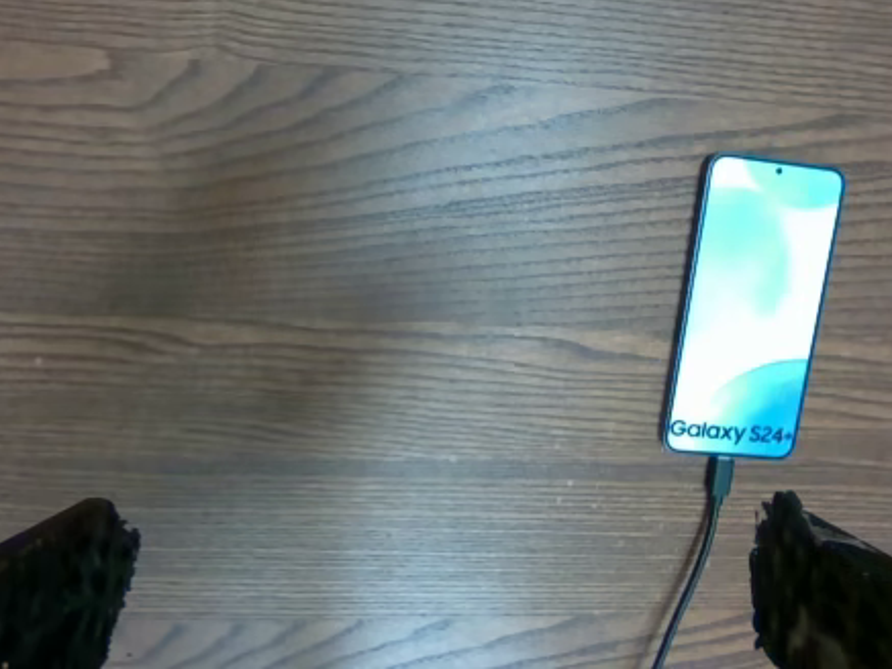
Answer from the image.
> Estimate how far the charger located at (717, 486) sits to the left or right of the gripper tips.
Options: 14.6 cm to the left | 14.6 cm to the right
14.6 cm to the right
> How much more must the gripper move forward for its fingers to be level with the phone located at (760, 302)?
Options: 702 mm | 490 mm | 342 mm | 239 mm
239 mm
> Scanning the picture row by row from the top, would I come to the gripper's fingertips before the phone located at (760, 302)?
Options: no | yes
no
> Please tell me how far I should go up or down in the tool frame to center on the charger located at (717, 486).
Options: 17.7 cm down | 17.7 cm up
17.7 cm down
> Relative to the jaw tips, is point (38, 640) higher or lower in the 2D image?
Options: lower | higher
lower
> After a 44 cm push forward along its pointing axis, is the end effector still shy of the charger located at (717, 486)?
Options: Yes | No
No
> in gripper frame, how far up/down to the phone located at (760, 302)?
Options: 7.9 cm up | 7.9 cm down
7.9 cm down
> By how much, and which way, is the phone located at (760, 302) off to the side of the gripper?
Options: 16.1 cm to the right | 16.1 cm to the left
16.1 cm to the right
